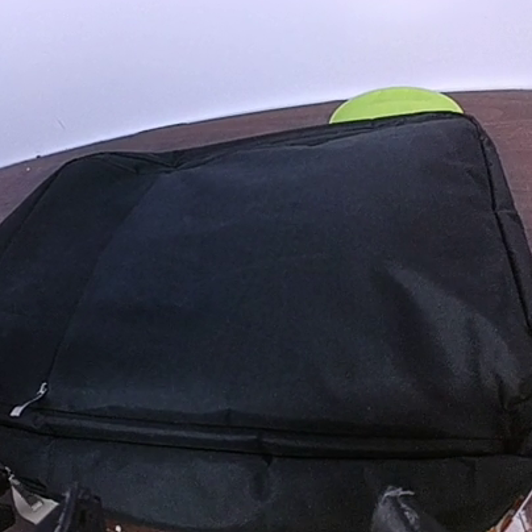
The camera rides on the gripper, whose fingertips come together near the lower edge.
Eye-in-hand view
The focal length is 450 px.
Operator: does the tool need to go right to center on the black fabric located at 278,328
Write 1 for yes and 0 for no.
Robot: 1
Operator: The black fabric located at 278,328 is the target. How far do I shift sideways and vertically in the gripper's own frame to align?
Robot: right by 0.9 inches, down by 1.0 inches
